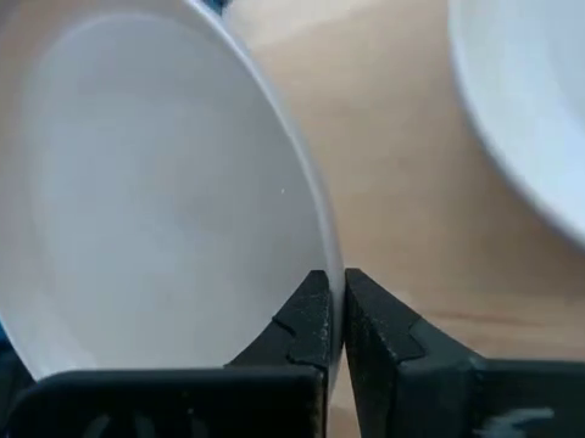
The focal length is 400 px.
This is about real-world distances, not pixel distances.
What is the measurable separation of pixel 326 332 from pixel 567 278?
0.117m

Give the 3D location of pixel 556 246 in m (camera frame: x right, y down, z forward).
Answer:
(0.097, 0.010, 0.143)

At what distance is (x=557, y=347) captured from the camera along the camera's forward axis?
0.140 m

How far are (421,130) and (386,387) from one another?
144mm

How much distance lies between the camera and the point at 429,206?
17.6 centimetres

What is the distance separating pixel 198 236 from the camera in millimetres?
125

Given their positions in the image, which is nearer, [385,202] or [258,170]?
[258,170]

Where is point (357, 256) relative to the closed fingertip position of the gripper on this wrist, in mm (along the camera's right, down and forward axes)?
(20, 0, 88)

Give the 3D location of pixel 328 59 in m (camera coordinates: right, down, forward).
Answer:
(0.021, -0.092, 0.225)

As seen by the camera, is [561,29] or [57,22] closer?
[57,22]

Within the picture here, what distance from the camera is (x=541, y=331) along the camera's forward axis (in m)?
0.144

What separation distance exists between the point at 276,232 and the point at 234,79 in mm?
42

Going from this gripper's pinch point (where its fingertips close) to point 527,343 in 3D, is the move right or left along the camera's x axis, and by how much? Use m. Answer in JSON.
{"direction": "right", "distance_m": 0.076}

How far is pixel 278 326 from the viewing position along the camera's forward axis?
0.233ft

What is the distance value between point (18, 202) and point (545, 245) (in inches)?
8.14

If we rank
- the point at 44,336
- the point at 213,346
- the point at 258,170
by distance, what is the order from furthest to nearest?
1. the point at 44,336
2. the point at 213,346
3. the point at 258,170

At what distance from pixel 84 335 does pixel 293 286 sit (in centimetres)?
10.5

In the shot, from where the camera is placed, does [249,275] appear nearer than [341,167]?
Yes

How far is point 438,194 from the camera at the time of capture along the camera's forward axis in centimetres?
17.4

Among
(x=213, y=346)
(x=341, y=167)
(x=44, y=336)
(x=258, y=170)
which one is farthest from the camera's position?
(x=341, y=167)

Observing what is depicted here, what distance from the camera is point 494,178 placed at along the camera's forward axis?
0.160 meters

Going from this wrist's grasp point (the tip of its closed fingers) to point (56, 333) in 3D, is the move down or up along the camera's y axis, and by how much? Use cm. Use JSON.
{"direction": "down", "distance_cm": 3.1}

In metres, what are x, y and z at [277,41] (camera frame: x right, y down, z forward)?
(-0.010, -0.114, 0.254)

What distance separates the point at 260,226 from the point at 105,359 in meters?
0.104

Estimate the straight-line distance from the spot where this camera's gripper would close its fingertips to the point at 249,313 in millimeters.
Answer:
35

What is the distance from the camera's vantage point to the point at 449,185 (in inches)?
6.75

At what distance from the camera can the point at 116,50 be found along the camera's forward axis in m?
0.117
